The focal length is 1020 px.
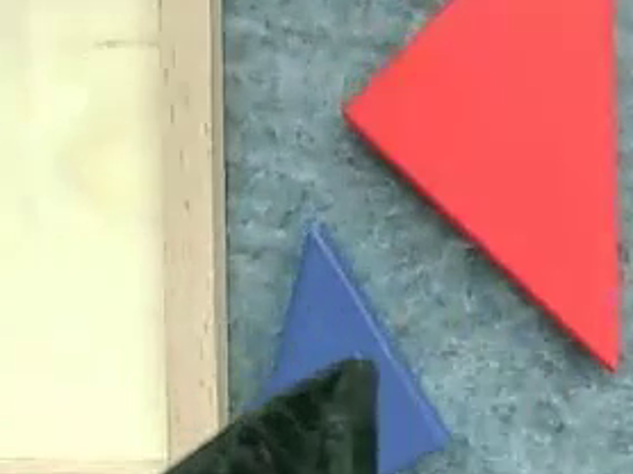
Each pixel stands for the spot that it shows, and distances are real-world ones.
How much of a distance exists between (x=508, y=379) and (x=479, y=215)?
0.034 meters

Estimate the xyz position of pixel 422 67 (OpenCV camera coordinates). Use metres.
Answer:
(0.019, -0.031, 0.185)

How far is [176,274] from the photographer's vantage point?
195mm

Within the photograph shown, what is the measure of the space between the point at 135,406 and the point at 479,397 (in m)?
0.067

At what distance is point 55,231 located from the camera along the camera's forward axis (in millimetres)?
206

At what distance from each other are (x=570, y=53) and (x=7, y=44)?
106 millimetres

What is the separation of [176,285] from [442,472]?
63 millimetres

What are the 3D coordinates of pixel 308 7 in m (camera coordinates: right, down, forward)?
(-0.002, -0.044, 0.195)

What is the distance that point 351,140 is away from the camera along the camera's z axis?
7.73 inches

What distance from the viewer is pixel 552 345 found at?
0.637ft

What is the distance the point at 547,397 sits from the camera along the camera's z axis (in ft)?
0.641

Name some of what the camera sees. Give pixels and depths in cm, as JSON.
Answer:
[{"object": "dark blue triangle", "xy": [338, 333], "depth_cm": 19.2}]

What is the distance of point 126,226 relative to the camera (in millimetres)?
203

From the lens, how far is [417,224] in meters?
0.196

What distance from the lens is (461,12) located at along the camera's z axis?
7.20 inches
